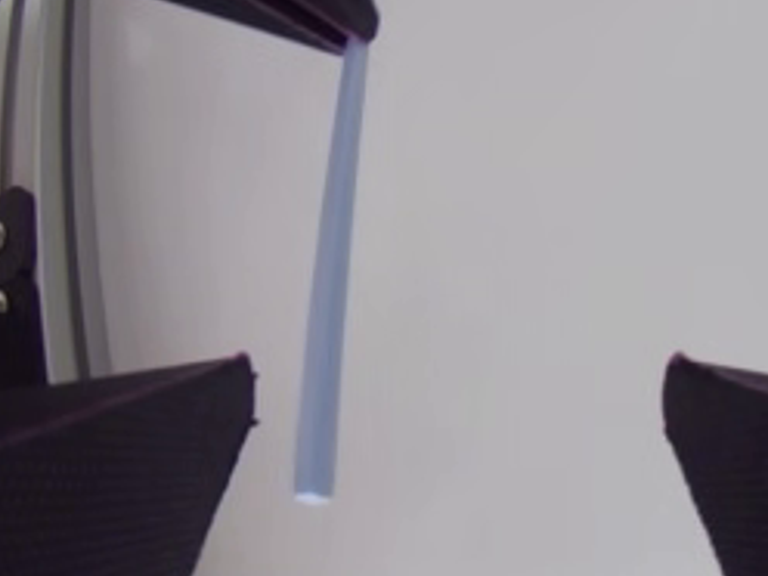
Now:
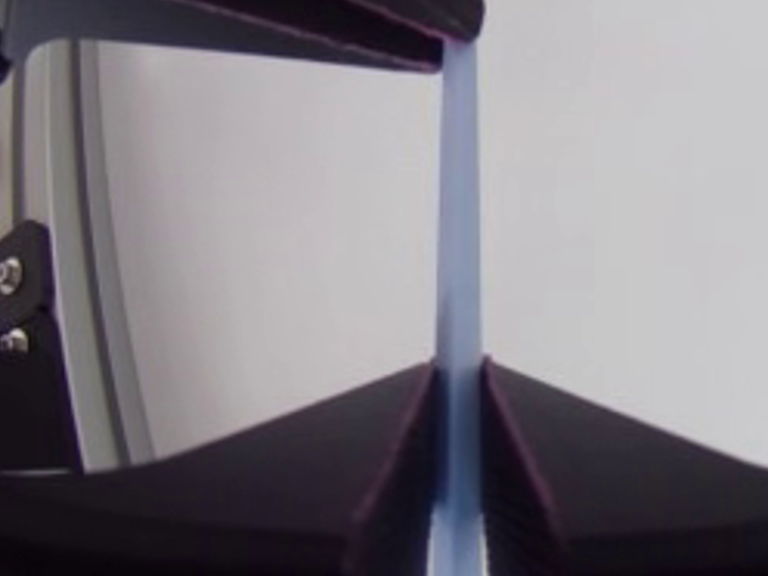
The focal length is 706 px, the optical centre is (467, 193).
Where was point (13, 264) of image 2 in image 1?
out of view
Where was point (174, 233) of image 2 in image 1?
[154, 210]
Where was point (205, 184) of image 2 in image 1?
[188, 165]
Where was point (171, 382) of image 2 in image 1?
[139, 350]
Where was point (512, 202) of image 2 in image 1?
[481, 199]
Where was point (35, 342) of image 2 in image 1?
[15, 303]
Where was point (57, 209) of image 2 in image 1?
[42, 179]
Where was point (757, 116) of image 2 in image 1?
[717, 132]
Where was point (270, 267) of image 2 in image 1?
[246, 247]
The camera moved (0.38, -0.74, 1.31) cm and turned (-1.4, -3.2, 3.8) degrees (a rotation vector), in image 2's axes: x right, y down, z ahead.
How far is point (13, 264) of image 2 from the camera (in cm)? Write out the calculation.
Match in image 1: out of view, so can't triangulate
Estimated depth ≈ 22.7 cm
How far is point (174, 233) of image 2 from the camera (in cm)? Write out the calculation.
Match in image 1: (154, 210)
Lens distortion: too large to triangulate
Estimated depth ≈ 26.4 cm
